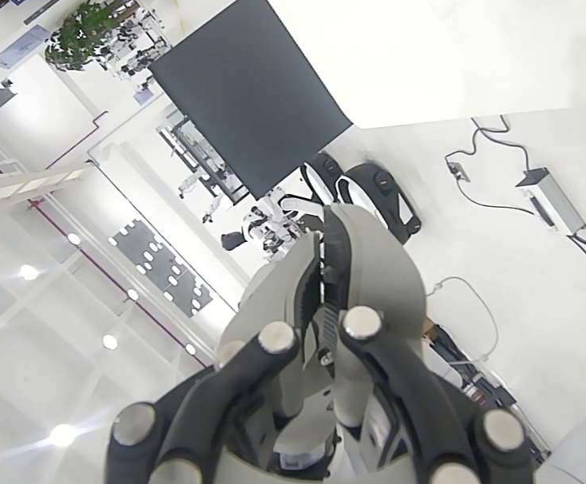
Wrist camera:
is the surface at (219,175) further away than 3m from cam
(yes/no)
Yes.

is the surface at (219,291) further away than 4m from cam
(yes/no)
Yes.

is the surface at (73,454) further away than 2m from cam
(yes/no)
Yes.

